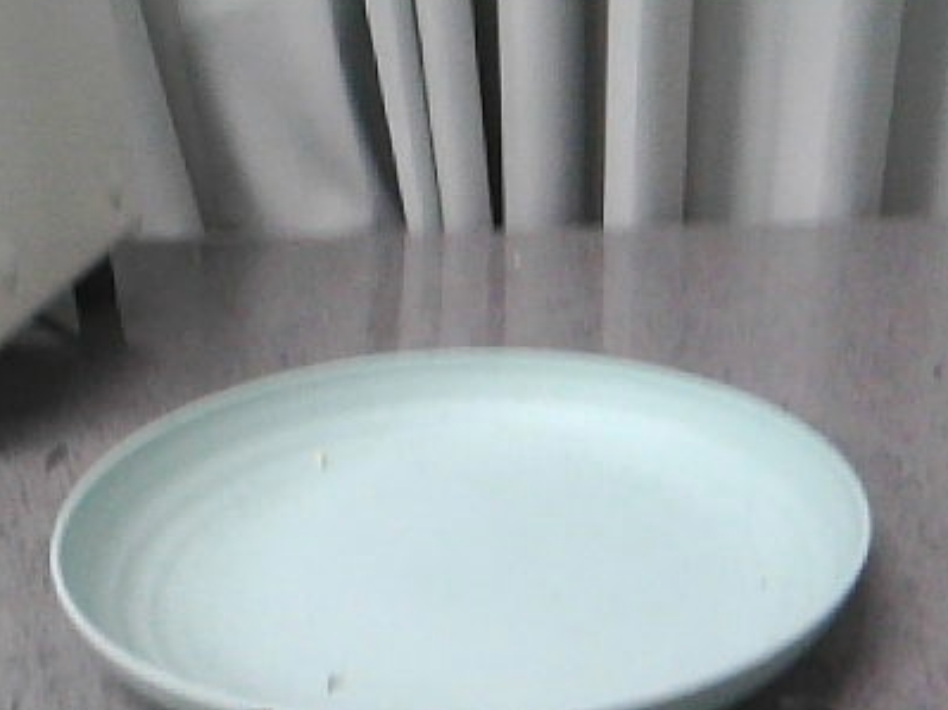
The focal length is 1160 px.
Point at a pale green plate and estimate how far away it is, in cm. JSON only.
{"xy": [476, 559], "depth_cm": 31.2}
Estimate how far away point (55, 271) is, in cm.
43.4
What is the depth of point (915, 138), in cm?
67.2
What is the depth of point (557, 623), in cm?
28.4
